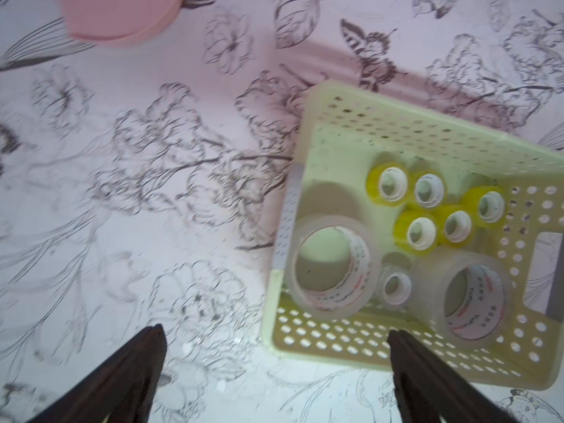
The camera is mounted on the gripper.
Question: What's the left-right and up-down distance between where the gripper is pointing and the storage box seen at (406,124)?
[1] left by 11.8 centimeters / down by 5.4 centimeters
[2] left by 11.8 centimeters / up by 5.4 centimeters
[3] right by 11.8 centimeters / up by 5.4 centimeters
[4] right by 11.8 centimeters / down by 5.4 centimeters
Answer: [3] right by 11.8 centimeters / up by 5.4 centimeters

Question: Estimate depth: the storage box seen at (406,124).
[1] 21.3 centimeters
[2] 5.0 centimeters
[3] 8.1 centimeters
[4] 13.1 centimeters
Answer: [1] 21.3 centimeters

